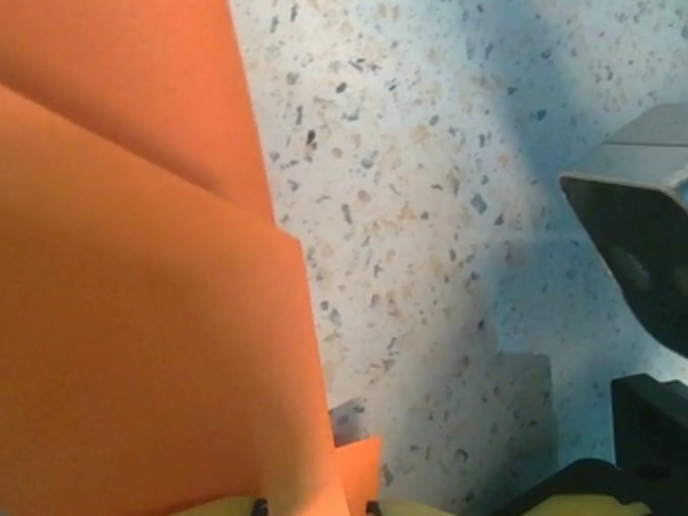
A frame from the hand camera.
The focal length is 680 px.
What's the distance from my viewpoint to pixel 680,285? Report lengths in mm.
120 millimetres

the depth at pixel 466,188? Report lengths in mm.
137 millimetres

How far does pixel 83,348 lie from the point of view of this shot? Report lengths in mm.
83 millimetres

What's the camera's distance to the paper near 11,212? Report lengths in mm.
76 millimetres

Camera-to-pixel 513,238 range? Report lengths in mm.
148 millimetres

Is pixel 505,385 less than 290 millimetres away from where the picture was taken?
yes

Depth to pixel 617,322, please. Report lengths in mm.
182 millimetres

